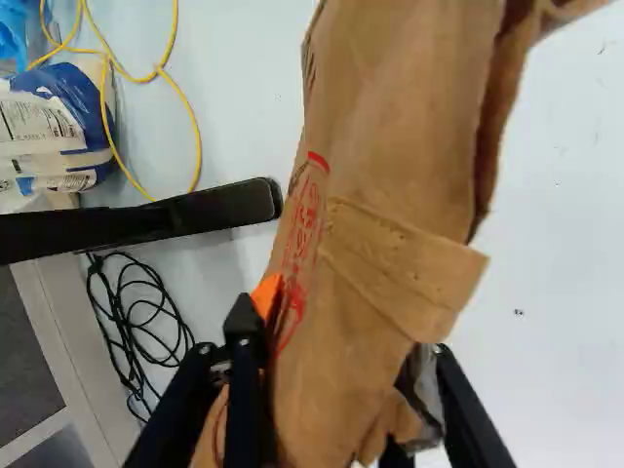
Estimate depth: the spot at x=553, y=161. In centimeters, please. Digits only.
25.3
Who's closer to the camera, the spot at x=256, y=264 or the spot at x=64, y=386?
spot at x=256, y=264
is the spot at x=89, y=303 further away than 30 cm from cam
yes
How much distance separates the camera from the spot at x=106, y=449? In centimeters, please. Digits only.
58.6
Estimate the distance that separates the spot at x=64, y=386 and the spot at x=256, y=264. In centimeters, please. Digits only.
60.6
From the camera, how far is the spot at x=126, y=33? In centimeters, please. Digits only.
41.2
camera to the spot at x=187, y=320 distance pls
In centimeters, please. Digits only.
50.6
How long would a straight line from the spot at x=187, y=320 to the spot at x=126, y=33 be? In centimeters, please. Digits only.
56.8
